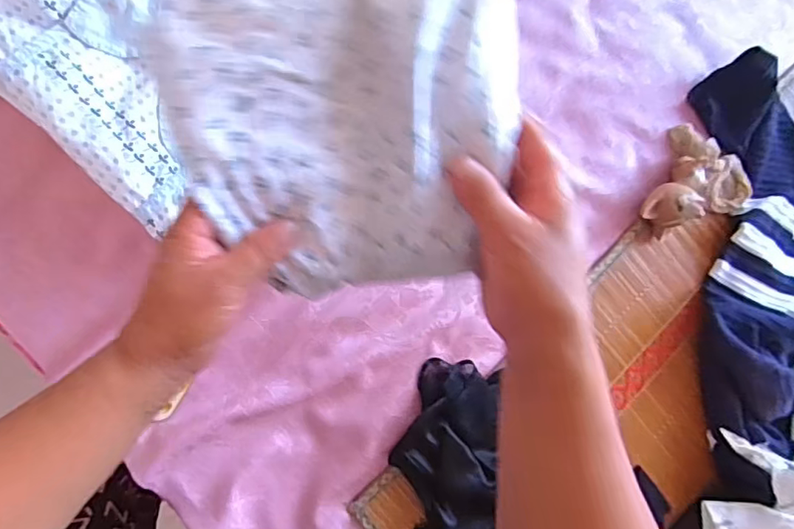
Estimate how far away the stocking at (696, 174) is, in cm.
61.2
